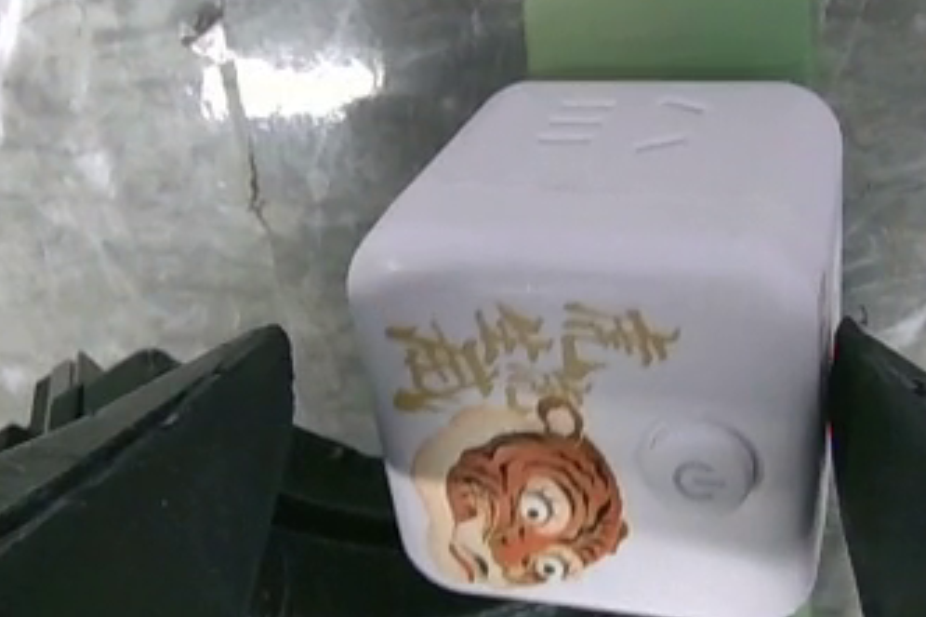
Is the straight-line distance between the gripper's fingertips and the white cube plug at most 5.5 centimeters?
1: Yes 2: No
1: Yes
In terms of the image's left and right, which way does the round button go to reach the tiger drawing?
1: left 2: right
1: left
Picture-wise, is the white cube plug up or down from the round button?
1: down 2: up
2: up
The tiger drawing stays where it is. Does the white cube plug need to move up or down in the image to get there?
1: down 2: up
1: down
